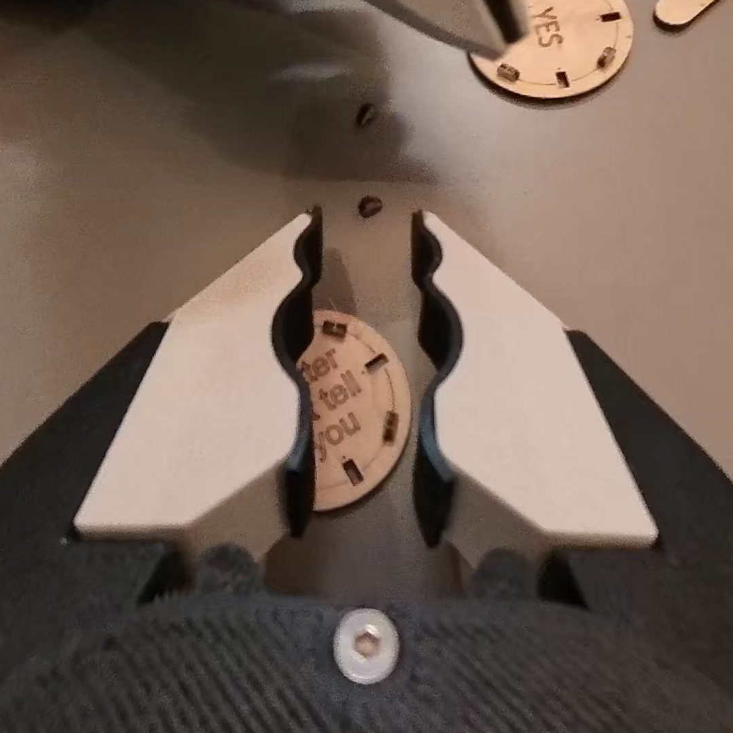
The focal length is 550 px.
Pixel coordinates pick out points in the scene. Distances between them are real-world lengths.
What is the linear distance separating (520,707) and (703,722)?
0.015m

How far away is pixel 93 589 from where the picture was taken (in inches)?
2.49

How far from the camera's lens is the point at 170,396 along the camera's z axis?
82 mm

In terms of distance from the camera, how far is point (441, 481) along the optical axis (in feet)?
0.248

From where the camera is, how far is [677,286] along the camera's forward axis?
15.0cm

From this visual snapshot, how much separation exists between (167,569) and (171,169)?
0.148 meters

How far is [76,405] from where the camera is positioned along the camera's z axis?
0.266 ft

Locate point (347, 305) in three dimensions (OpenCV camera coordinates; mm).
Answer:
(-5, -19, 162)

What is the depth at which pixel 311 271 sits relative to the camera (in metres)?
0.125

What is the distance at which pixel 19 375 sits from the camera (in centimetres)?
17.2

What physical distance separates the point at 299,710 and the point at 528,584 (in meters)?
0.026

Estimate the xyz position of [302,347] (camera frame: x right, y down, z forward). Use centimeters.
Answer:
(-1.2, -0.5, 10.8)

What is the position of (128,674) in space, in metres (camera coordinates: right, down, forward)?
(-0.021, 0.026, 0.054)

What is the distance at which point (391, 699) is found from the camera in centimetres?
5.3

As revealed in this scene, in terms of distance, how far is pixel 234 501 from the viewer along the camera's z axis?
0.070m
